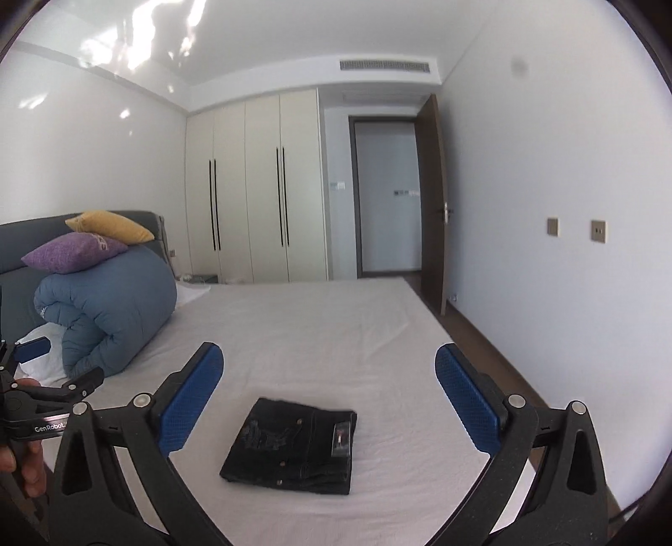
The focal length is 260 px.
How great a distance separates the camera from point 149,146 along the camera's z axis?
2.024 meters

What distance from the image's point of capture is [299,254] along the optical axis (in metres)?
2.827

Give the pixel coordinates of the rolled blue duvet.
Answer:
(109, 311)

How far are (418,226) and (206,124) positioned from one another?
309.7 cm

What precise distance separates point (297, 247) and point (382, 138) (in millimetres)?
1887

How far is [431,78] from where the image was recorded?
2.077 metres

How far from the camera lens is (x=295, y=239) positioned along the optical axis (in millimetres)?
2791

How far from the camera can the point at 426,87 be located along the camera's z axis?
2.186m

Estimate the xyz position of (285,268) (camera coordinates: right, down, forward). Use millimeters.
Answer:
(-525, -57, 2871)

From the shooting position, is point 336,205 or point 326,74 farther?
point 336,205

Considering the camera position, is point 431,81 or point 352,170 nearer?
point 431,81

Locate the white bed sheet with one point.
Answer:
(319, 336)

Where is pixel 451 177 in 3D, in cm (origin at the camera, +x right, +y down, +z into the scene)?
(116.8, -94.0, 223.1)

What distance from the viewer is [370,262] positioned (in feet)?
11.492

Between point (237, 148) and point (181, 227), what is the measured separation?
1209 millimetres

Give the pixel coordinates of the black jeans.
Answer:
[294, 450]

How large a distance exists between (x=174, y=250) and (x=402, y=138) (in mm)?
3297

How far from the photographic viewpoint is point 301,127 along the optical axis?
2461mm

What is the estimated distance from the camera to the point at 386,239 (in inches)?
135.28
